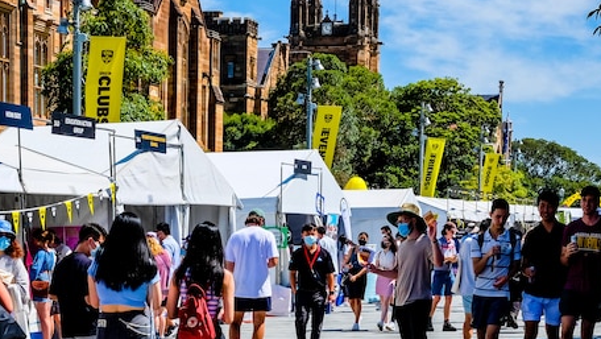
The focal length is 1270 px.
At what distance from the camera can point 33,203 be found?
20691mm

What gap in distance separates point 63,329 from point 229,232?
1462 centimetres

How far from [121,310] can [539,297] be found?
17.2ft

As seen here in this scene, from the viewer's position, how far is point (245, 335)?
67.4 ft

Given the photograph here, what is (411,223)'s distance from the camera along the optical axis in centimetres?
1236

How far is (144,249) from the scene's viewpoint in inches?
328

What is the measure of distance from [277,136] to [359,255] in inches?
2093

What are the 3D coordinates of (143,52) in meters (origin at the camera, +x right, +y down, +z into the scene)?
(-4.66, -3.47, 37.58)

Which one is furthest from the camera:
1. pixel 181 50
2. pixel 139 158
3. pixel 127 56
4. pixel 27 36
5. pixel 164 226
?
pixel 181 50

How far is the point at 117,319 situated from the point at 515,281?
711 cm

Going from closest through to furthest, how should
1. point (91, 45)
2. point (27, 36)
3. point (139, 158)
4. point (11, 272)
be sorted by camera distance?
point (11, 272)
point (139, 158)
point (91, 45)
point (27, 36)

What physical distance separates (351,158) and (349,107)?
352cm

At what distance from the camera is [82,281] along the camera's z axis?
1039cm

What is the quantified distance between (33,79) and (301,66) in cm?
2808

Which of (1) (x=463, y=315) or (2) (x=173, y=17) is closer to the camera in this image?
(1) (x=463, y=315)

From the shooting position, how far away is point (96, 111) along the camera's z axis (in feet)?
90.1

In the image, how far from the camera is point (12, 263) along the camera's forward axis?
588 inches

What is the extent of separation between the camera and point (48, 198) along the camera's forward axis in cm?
2054

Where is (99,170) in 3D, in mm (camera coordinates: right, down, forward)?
(-3357, 22, 21197)

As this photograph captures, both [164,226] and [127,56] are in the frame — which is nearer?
[164,226]

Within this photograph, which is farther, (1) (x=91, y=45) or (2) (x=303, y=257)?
(1) (x=91, y=45)

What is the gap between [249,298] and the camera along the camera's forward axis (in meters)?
14.2

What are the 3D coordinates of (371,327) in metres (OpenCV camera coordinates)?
(1.25, 2.81, 22.56)
